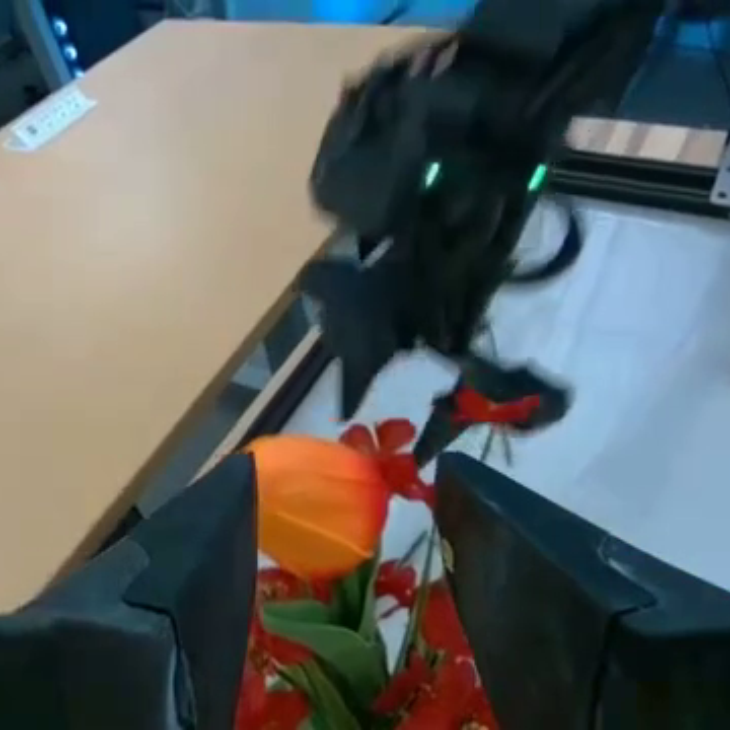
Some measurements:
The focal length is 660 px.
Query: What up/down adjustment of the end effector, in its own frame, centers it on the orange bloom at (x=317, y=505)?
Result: 29 millimeters down
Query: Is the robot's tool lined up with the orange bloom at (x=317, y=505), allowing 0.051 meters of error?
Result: Yes
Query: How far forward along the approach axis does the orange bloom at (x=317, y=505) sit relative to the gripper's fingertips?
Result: 40 millimeters
